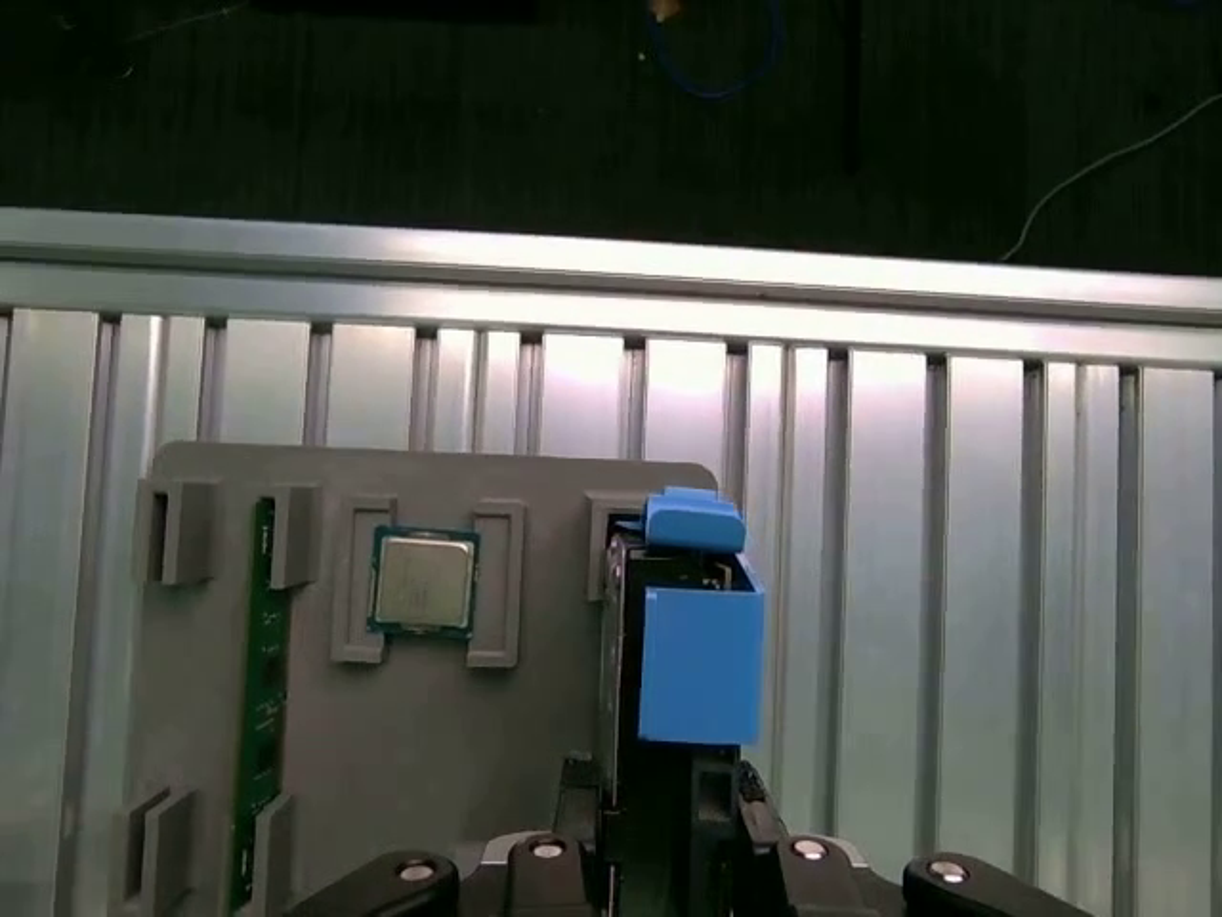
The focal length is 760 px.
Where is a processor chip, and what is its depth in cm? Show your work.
Location: (426, 568)
Edge pixels: (420, 633), (427, 530)
Span in the image = sqrt((427 - 420)**2 + (633 - 530)**2) = 103 px
Actual span ~ 3.6 cm
Depth = focal length * actual span / span in the image = 760 * 3.6 / 103 = 26.6 cm
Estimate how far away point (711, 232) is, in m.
1.12
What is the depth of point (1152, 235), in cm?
116.4
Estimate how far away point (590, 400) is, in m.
0.29
